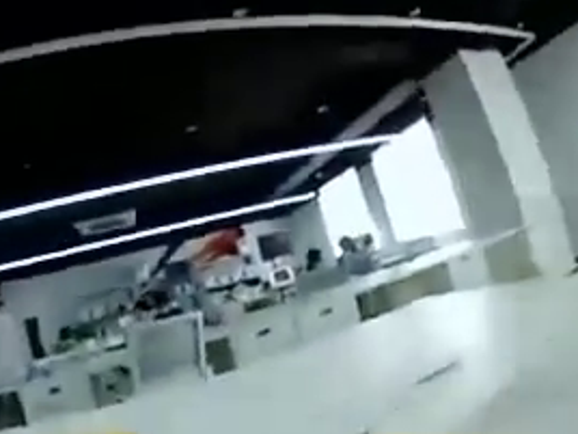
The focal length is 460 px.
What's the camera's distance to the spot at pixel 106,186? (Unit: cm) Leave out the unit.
449.6
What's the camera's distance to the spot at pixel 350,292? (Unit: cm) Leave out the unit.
283.6
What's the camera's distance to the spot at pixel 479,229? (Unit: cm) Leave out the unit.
437.7
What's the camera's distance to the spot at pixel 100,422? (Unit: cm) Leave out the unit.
77.1
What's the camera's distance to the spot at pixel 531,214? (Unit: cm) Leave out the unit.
392.5
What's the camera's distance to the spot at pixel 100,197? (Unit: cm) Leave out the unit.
462.9
